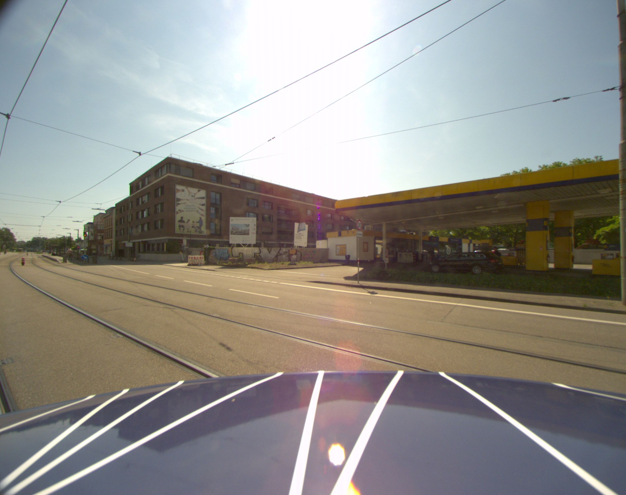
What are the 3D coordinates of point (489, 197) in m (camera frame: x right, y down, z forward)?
(10.46, -2.94, 13.55)

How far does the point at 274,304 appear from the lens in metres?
7.57

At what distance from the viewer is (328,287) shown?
12.1 m

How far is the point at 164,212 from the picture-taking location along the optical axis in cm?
4101

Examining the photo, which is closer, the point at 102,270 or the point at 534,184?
the point at 534,184

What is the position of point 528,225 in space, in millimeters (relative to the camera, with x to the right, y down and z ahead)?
(14017, -1438, 14742)

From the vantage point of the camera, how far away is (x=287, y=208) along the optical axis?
61239 millimetres

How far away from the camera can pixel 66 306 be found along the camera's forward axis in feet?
23.8

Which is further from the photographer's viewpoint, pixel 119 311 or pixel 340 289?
pixel 340 289

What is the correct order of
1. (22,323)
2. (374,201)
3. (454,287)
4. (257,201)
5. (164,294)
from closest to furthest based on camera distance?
(22,323) < (164,294) < (454,287) < (374,201) < (257,201)

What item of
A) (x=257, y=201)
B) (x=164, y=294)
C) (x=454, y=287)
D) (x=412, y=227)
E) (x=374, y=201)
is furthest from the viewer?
(x=257, y=201)

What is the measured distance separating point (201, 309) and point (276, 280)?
8.27 meters

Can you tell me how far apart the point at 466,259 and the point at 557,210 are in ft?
30.2

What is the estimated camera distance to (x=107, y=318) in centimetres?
596

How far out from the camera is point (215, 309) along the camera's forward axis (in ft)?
22.7

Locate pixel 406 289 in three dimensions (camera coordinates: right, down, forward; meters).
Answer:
(4.16, 1.87, 10.18)

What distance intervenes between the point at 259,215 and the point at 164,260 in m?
20.1

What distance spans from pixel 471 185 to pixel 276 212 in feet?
149

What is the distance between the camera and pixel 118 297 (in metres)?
8.73

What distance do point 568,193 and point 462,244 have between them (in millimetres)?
27937

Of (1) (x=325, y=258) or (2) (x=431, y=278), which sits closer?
(2) (x=431, y=278)

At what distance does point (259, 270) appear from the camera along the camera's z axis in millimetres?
21026

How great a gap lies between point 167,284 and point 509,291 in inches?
625
